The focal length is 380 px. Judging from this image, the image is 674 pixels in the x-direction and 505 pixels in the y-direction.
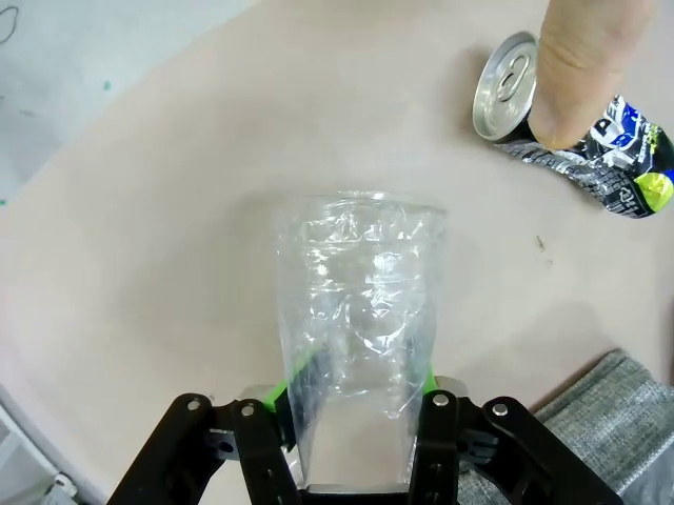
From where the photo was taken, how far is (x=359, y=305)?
158 mm

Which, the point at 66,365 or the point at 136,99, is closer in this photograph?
the point at 136,99

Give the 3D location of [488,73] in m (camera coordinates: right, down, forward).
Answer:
(0.065, -0.082, 0.148)

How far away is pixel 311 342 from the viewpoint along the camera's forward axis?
0.516 feet

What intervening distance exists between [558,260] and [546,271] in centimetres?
1.1

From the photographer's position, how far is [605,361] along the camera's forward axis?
211 mm

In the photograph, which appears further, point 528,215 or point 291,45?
point 528,215

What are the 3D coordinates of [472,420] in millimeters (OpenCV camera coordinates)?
(40, 49, 104)

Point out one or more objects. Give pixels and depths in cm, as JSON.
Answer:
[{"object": "printed can", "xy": [621, 181], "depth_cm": 14.9}]

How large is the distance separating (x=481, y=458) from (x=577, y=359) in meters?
0.157

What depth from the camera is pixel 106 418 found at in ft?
0.571

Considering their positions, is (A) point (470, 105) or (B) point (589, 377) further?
(B) point (589, 377)

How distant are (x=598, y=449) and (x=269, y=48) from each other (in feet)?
0.873

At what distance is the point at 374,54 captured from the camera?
14.9cm

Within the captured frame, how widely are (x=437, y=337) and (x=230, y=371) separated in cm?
10.5

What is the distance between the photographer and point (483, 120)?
149 mm

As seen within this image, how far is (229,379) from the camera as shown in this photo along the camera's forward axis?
0.582 feet

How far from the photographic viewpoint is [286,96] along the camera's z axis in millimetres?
149
